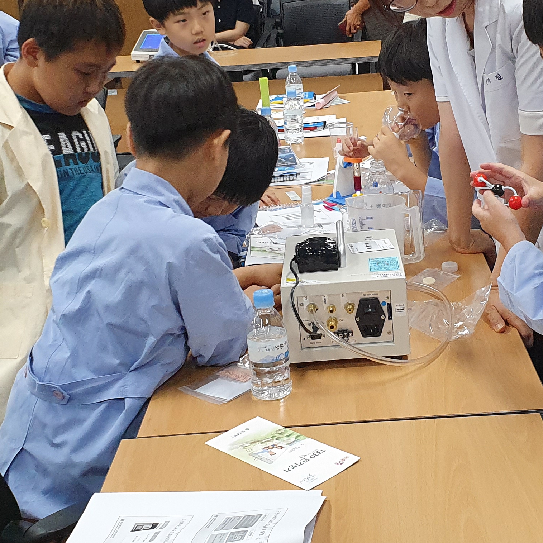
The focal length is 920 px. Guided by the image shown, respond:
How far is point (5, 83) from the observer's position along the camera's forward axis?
2104mm

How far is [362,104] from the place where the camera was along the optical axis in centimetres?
414

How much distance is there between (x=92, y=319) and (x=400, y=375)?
55 centimetres

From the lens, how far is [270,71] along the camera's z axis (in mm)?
5615

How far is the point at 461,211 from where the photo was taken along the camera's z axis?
2194 millimetres

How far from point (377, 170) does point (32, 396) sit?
1.22m

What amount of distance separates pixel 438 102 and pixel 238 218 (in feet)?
2.08

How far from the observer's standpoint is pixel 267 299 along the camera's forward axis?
1.78 metres

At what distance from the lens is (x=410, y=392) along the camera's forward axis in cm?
158

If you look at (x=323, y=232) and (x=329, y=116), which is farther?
(x=329, y=116)

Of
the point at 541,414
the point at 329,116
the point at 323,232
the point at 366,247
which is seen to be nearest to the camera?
the point at 541,414

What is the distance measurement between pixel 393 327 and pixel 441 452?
1.04 ft

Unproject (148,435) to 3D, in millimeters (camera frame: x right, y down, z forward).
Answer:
(-198, 265, 1534)

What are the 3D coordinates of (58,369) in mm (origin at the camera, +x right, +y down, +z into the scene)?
(-368, 168, 1639)

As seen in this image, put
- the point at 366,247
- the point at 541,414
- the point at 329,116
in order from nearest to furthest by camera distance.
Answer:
the point at 541,414, the point at 366,247, the point at 329,116

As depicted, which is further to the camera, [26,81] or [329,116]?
[329,116]

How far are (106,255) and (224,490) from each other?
1.62 feet

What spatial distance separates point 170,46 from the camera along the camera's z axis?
369cm

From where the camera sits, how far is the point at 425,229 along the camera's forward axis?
93.0 inches

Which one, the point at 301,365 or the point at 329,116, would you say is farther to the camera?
the point at 329,116

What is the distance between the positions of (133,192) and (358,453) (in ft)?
2.06

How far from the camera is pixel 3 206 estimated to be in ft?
6.70

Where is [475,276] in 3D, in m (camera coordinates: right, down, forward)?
(0.46, 0.01, 2.06)
